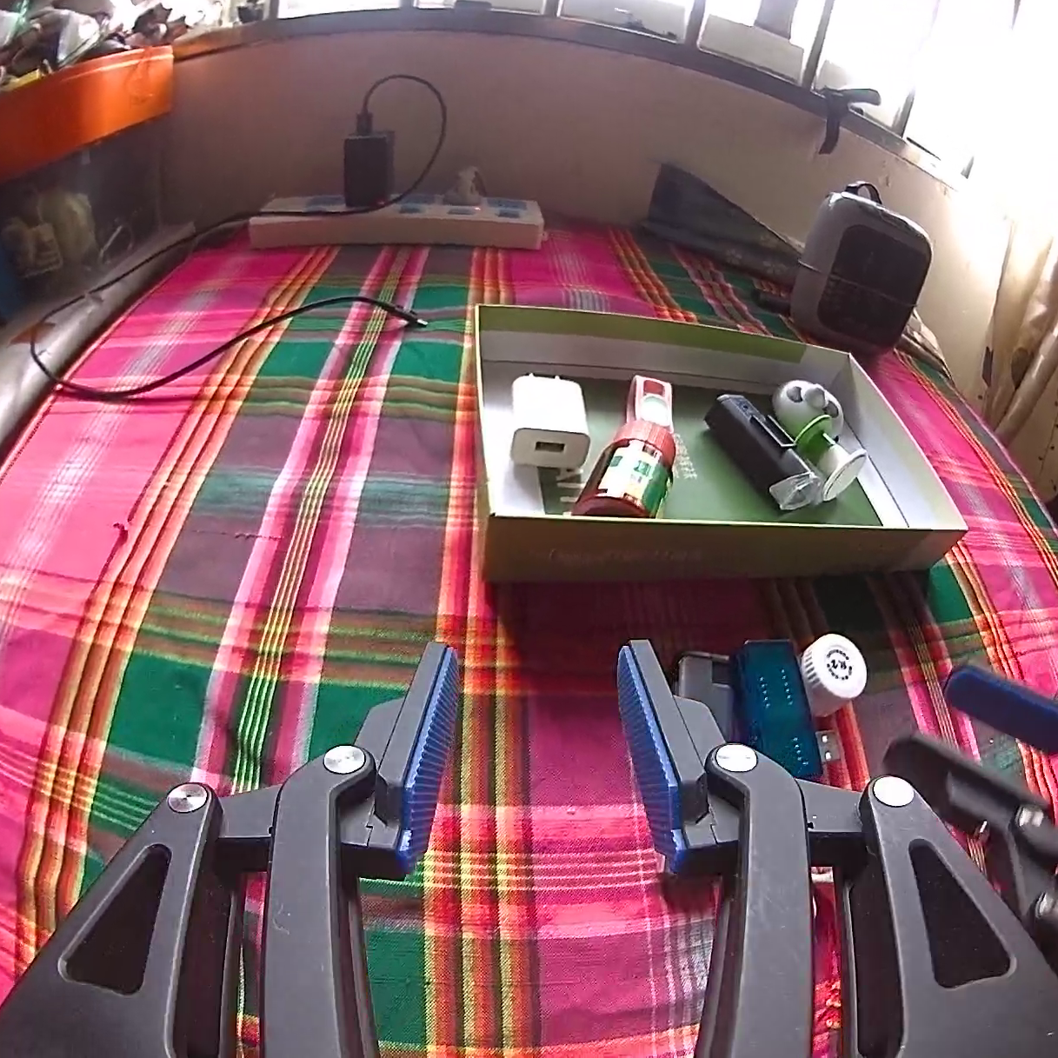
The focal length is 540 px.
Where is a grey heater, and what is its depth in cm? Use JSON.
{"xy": [861, 272], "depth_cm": 34.2}
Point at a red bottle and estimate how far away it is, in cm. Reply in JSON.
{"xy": [627, 476], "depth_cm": 19.0}
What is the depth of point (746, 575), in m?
0.21
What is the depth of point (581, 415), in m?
0.23
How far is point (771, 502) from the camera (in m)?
0.24
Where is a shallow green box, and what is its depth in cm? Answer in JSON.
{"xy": [709, 537], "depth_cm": 18.2}
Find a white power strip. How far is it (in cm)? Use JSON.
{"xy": [396, 224], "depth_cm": 38.6}
